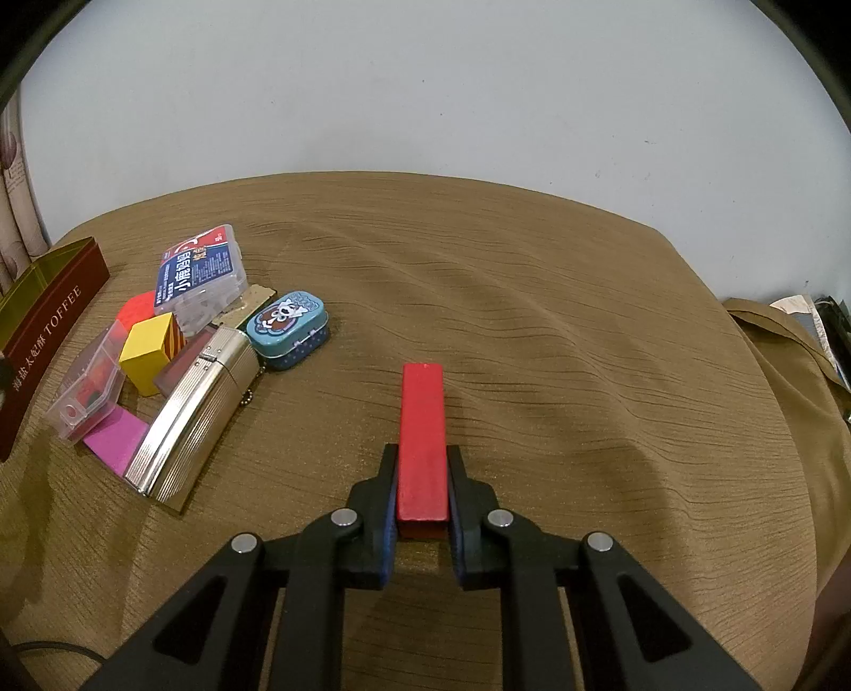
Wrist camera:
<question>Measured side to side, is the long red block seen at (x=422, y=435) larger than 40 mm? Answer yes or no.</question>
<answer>no</answer>
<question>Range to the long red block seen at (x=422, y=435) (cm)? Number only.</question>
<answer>10.9</answer>
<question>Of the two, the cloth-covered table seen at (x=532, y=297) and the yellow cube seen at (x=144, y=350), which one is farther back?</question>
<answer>cloth-covered table</answer>
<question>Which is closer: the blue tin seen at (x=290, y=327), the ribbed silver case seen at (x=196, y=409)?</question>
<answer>ribbed silver case</answer>
